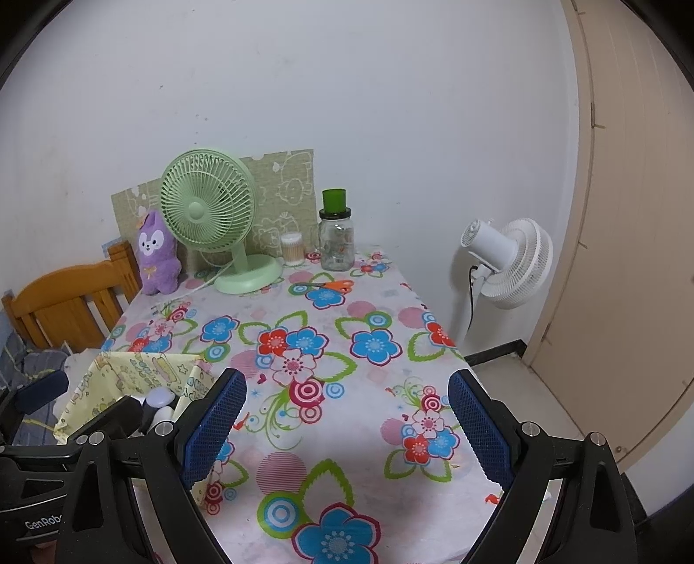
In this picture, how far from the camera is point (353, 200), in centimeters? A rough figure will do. Its depth is about 71 centimeters.
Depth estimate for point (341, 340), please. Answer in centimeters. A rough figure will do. Roughly 43 centimeters.
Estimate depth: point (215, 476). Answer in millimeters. The depth is 223 millimeters.
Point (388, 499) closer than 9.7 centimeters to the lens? no
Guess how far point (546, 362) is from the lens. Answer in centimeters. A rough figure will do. It's 105 centimeters away.
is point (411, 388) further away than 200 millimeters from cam yes
